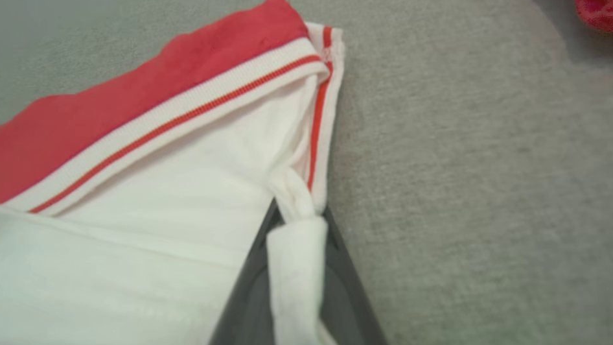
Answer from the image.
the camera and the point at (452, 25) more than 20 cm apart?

Nope

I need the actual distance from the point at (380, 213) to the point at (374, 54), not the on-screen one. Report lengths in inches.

My estimate is 2.8 in.

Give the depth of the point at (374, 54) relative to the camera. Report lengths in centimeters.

13.1 cm.

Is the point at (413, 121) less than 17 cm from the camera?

Yep

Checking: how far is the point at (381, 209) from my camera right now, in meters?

0.092 m, roughly.

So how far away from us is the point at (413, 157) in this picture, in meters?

0.100 m, roughly.

